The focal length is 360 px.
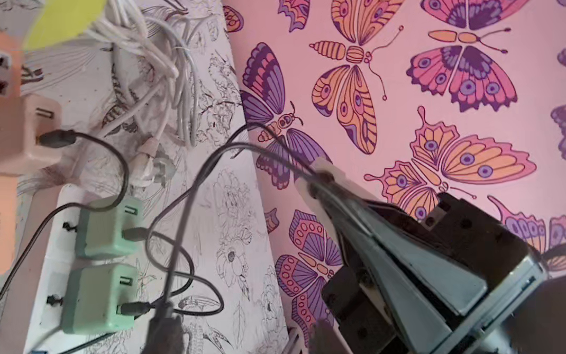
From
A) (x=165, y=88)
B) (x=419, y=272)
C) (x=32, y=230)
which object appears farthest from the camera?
(x=165, y=88)

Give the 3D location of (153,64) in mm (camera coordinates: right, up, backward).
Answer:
(-164, 133, -422)

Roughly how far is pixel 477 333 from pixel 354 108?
0.552 metres

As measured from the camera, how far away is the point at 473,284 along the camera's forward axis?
0.574ft

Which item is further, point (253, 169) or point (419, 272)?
point (253, 169)

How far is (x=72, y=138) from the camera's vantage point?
0.201m

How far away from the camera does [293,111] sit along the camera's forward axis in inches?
29.06

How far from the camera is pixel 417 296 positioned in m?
0.175

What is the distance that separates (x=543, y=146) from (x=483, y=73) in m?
0.142

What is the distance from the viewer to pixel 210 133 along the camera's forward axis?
0.572 m

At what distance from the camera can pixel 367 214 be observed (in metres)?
0.166

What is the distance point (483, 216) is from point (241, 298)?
438mm

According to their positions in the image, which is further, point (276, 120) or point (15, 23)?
point (276, 120)

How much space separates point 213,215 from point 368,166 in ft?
1.053

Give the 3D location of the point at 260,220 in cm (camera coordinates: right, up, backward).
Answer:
(-4.9, -7.5, -70.2)

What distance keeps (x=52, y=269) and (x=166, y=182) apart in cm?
20.3

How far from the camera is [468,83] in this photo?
0.639 meters

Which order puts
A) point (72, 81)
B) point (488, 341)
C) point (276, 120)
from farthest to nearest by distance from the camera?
1. point (276, 120)
2. point (72, 81)
3. point (488, 341)

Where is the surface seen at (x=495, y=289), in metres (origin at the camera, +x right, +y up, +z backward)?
(0.094, -0.046, -0.176)

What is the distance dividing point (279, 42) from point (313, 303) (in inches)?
20.00

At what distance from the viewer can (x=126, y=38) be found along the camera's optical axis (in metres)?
0.369

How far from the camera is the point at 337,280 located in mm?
235

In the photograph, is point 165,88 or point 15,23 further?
point 165,88
